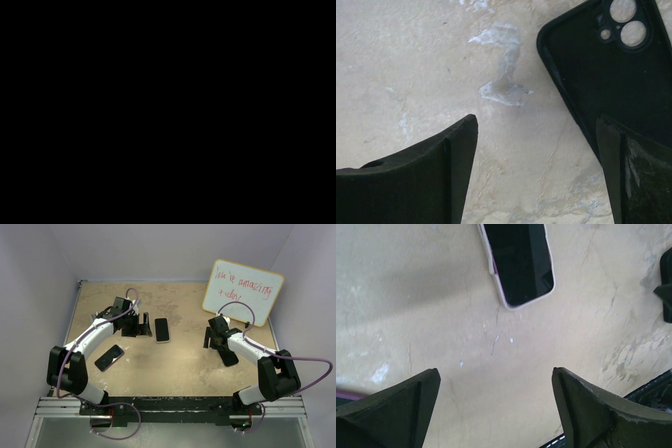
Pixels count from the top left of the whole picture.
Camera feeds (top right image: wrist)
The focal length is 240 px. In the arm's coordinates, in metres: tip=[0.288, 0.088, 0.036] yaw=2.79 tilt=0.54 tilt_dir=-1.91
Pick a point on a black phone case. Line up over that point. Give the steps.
Black phone case: pixel (622, 68)
Going straight down, the gripper lands at: (538, 102)
Gap right in the picture ≈ 0.057 m
Gap up in the picture ≈ 0.026 m
Picture right, in the arm's axes = (cos(yaw), sin(yaw)) = (cos(2.79), sin(2.79)) = (-0.939, 0.344)
Picture up, in the arm's axes = (-sin(yaw), cos(yaw)) = (-0.344, -0.939)
Move = gap right × picture right + gap up × picture up = 0.057 × (-0.939, 0.344) + 0.026 × (-0.344, -0.939) = (-0.062, -0.005) m
New position = tip + move = (0.288, 0.088) + (-0.062, -0.005) = (0.226, 0.083) m
Distance to move = √((-0.062)² + (-0.005)²) = 0.062 m
Lined up before moving (within 0.02 m)? 0.062 ≥ 0.02, so no
